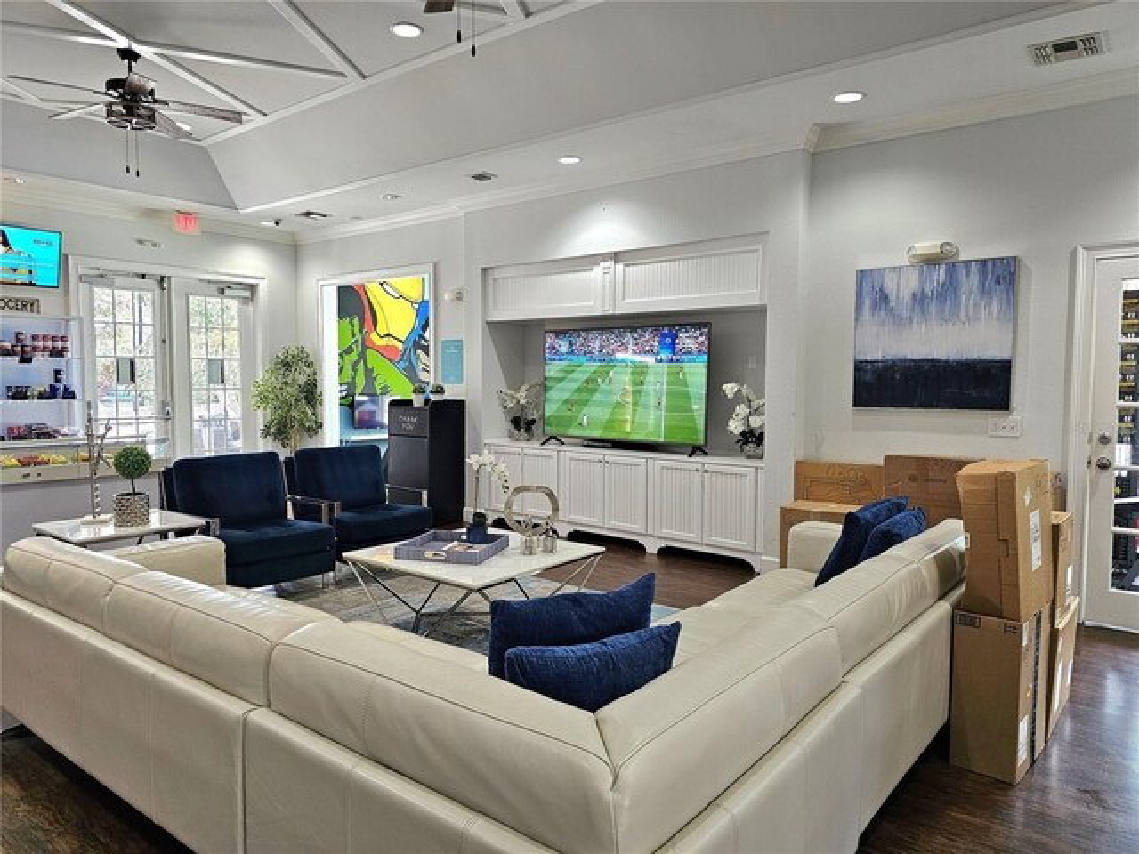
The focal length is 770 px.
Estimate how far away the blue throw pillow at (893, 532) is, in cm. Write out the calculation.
Edge pixels: (860, 555), (926, 521)
Actual size ≈ 28.1 cm
Size in pixels = √((926 - 860)² + (555 - 521)²) = 74 px
Depth = focal length × actual size / size in pixels = 770 × 28.1 / 74 = 292.4 cm
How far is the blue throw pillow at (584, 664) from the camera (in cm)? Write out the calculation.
Edge pixels: (504, 678), (676, 651)
Actual size ≈ 35.9 cm
Size in pixels = √((676 - 504)² + (678 - 651)²) = 174 px
Depth = focal length × actual size / size in pixels = 770 × 35.9 / 174 = 158.9 cm
